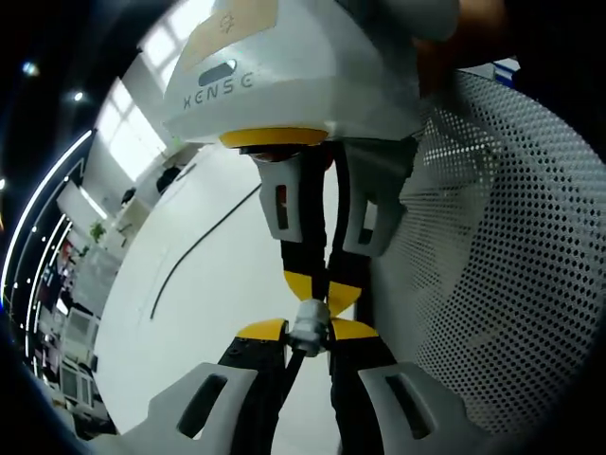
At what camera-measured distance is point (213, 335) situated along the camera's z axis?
0.272 m

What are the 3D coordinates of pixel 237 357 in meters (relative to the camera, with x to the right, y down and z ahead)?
(-0.026, 0.049, 0.062)

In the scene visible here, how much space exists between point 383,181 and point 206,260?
42.0 centimetres

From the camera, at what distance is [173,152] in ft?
7.423

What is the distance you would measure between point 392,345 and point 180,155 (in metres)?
2.908

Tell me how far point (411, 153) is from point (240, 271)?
332 mm

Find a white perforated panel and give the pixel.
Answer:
[492, 257]

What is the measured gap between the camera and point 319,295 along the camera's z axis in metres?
0.125

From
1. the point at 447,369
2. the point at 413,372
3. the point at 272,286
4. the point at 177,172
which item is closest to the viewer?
the point at 413,372

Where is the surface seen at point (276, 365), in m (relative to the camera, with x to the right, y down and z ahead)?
(-0.011, 0.051, 0.062)

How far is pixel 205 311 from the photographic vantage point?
1.019ft

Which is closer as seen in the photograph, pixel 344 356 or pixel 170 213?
pixel 344 356

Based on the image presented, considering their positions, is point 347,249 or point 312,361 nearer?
point 347,249

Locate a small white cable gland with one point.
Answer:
(308, 327)

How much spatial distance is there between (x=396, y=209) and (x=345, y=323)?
0.063 metres

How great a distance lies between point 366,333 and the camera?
3.28 inches

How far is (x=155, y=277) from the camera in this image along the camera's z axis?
1.525 feet

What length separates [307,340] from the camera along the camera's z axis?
0.088m

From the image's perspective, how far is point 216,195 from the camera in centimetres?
59.7
